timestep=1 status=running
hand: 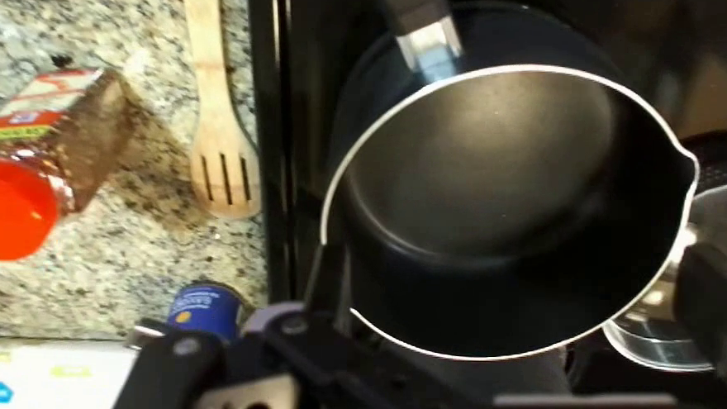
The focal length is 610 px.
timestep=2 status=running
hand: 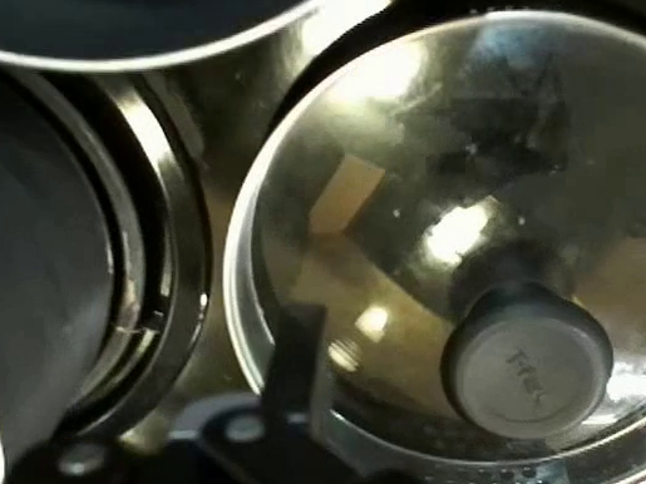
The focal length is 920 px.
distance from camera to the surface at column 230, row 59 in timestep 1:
43.6 cm
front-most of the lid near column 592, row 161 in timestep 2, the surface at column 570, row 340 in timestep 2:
the surface at column 570, row 340 in timestep 2
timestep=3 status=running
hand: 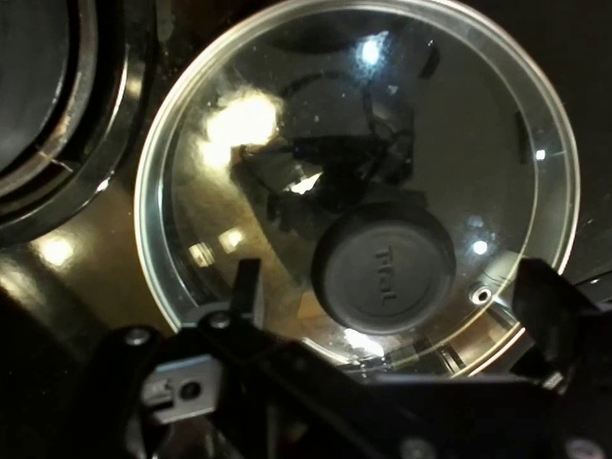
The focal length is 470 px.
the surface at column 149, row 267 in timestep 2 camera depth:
36.3 cm
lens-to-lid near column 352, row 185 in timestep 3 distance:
24.7 cm
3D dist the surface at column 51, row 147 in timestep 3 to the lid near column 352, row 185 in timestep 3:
14.6 cm
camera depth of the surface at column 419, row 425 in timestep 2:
39.6 cm
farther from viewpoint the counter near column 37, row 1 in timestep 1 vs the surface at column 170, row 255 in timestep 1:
the surface at column 170, row 255 in timestep 1
